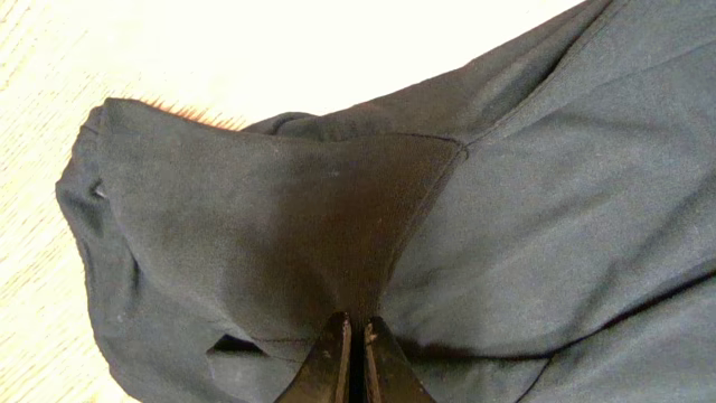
- the depth at pixel (432,255), in millimeters? Answer in a sentence.
- From the lens, pixel (432,255) is about 203 millimeters away.
- Find the depth of pixel (543,106). Report lengths in millimeters. Answer in a sentence.
- Relative to the camera, pixel (543,106) sits at a depth of 175 millimeters.
- How far away from the viewer does pixel (336,178) sit, in millimeters? Answer in a sentence.
- Pixel (336,178) is at a depth of 194 millimeters.
- Could you work out the distance between pixel (278,28) and pixel (543,106), in millimeters? Answer in a sentence.
- The actual distance between pixel (278,28) and pixel (543,106) is close to 141 millimeters.
- What is the depth value of pixel (128,131), in millimeters? Answer in a sentence.
- Along the camera's viewing axis, pixel (128,131) is 200 millimeters out.
